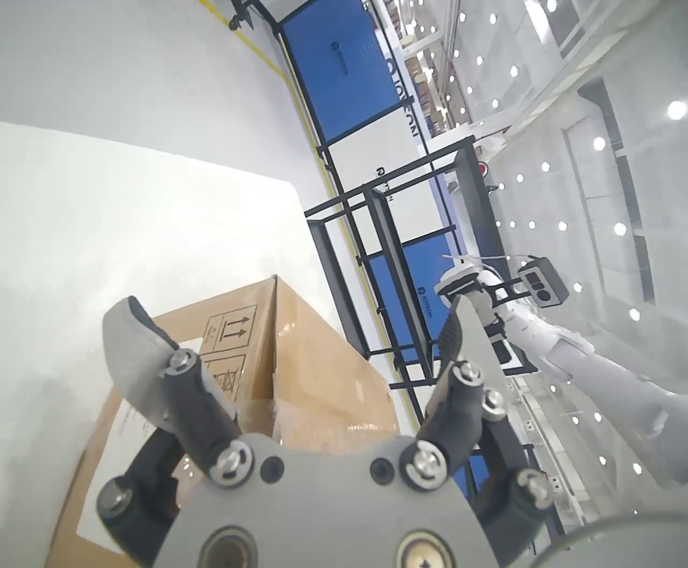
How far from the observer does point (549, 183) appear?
386.4 centimetres

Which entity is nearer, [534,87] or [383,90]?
[383,90]

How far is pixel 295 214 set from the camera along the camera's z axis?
0.632m

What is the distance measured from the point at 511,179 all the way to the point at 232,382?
5398 mm

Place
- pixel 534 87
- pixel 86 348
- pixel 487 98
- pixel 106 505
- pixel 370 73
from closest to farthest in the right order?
pixel 106 505
pixel 86 348
pixel 370 73
pixel 534 87
pixel 487 98

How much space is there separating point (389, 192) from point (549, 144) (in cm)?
432.1

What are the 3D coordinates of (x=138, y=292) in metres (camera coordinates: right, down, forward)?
(-0.191, 0.004, 0.251)

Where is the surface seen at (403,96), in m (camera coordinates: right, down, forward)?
(0.746, -1.924, 2.495)

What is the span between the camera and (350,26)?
246.8cm

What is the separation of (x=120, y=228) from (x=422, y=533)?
32.5cm

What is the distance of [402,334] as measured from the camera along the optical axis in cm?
310.4

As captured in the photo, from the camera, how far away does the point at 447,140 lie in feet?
11.517

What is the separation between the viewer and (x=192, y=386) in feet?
0.227

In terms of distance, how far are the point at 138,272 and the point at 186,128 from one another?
52.15 inches

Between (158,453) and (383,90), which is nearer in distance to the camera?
(158,453)

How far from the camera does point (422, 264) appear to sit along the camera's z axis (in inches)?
115.00

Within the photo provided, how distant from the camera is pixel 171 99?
1.166m

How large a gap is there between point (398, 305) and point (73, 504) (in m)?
3.036

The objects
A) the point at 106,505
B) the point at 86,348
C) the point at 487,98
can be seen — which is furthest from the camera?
the point at 487,98

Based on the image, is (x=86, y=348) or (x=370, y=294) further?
(x=370, y=294)

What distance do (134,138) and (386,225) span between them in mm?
1036

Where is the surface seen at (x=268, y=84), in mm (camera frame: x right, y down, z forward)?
(-535, -1808, 2209)

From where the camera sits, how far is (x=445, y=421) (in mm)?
69
